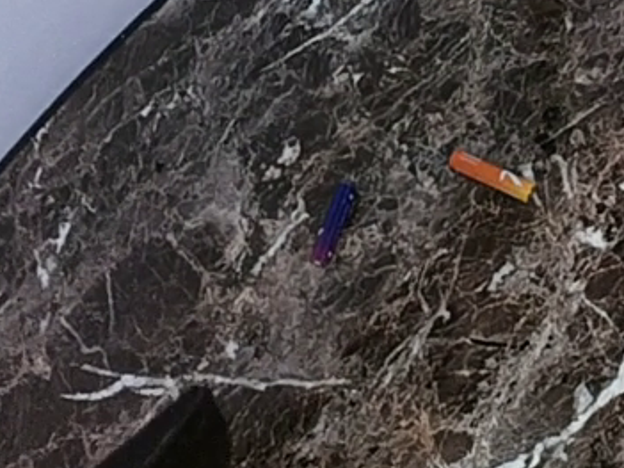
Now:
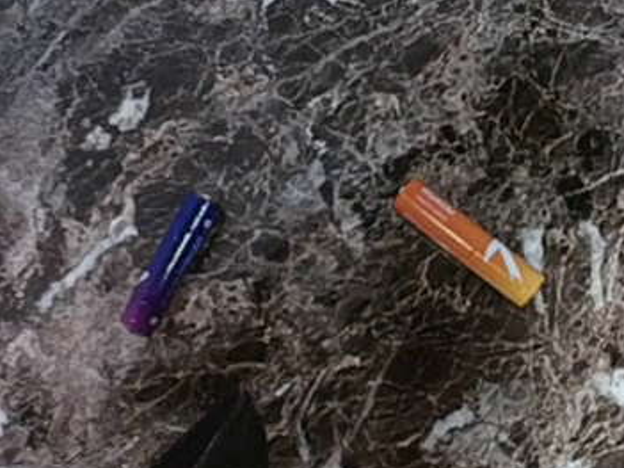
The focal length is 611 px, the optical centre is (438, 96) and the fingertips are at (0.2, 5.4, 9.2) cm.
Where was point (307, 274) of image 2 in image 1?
[410, 213]
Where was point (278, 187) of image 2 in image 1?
[385, 173]
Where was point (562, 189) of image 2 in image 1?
[538, 141]
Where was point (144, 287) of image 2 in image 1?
[321, 240]
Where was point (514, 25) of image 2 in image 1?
[496, 63]
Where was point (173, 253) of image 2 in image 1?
[333, 219]
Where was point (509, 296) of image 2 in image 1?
[518, 197]
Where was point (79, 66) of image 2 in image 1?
[249, 137]
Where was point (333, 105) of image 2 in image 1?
[406, 125]
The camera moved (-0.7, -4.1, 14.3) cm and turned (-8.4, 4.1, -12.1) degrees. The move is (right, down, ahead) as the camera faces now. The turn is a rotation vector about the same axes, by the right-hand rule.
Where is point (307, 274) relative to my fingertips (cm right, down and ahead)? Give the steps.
Match in image 1: (410, 213)
Lens distortion: small
With the camera's turn undone = (410, 213) rotated by (8.4, -4.1, 12.1) degrees = (353, 110)
Shift in y = 110 - 274 = -164 px
Pixels from centre = 110 - 96 = 14 px
Depth = (focal length × move down - pixels from centre × move ahead) / shift = (611 × (-4.1) - 14 × 14.3) / (-164) = (-2505.1 - 200.2) / (-164) = -2705.3 / (-164) = 16.5 cm
Right of the camera ≈ -3.7 cm
Down from the camera ≈ 5.0 cm
From the fingertips = (right, down, depth) - fingertips = (-3.7, 5.0, 16.5) - (0.2, 5.4, 9.2) = (-3.9, -0.4, 7.3) cm
Between the fingers? no
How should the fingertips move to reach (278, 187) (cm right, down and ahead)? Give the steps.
Match in image 1: (385, 173)
Lens distortion: small
With the camera's turn undone = (385, 173) rotated by (8.4, -4.1, 12.1) degrees = (336, 66)
Shift in y = 66 - 187 = -121 px
Pixels from centre = 66 - 96 = -30 px
Depth = (focal length × move down - pixels from centre × move ahead) / shift = (611 × (-4.1) - (-30) × 14.3) / (-121) = (-2505.1 - (-429)) / (-121) = -2076.1 / (-121) = 17.2 cm
Right of the camera ≈ -4.7 cm
Down from the camera ≈ 2.6 cm
From the fingertips = (right, down, depth) - fingertips = (-4.7, 2.6, 17.2) - (0.2, 5.4, 9.2) = (-4.9, -2.8, 8.0) cm
Between the fingers? no
